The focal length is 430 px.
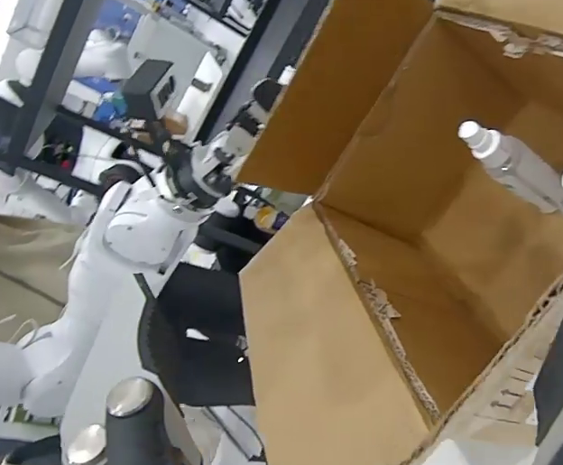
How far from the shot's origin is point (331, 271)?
38.9 centimetres

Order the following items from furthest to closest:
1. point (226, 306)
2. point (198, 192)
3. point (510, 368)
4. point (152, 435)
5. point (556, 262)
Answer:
point (226, 306), point (198, 192), point (556, 262), point (510, 368), point (152, 435)

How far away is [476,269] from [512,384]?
22.5 centimetres

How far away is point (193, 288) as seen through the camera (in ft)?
3.268

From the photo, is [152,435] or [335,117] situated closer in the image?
[152,435]

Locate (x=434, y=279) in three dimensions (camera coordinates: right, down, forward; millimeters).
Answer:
(157, 57, 453)

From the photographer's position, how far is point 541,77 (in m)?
0.345

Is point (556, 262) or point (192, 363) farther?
point (192, 363)

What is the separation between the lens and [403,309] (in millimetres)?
354

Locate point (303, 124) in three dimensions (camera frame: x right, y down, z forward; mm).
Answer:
(17, -101, 438)

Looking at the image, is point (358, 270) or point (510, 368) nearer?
point (510, 368)

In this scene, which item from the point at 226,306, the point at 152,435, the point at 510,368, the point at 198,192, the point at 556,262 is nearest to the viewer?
the point at 152,435

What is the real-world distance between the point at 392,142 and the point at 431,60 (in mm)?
94

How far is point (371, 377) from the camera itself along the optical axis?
0.969 ft

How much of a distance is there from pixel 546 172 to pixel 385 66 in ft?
0.611

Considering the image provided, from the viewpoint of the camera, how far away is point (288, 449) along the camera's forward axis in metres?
0.324

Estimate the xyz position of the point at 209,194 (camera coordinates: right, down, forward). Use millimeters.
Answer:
(-82, -36, 515)

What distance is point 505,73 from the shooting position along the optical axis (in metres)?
0.412

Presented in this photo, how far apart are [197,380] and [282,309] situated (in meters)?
0.627

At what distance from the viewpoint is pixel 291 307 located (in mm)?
406

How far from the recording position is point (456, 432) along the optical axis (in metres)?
0.248

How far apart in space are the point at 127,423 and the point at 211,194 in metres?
0.441

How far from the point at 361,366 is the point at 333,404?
33mm
